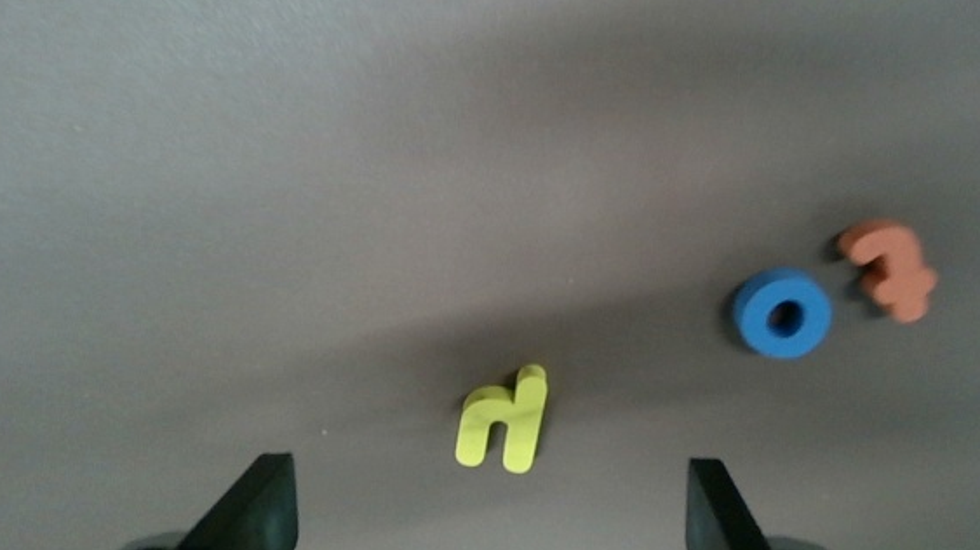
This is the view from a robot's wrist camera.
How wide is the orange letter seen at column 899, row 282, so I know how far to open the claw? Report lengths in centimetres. That'd be about 1.8 centimetres.
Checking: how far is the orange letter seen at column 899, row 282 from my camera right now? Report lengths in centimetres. It's roughly 18.4 centimetres from the lens.
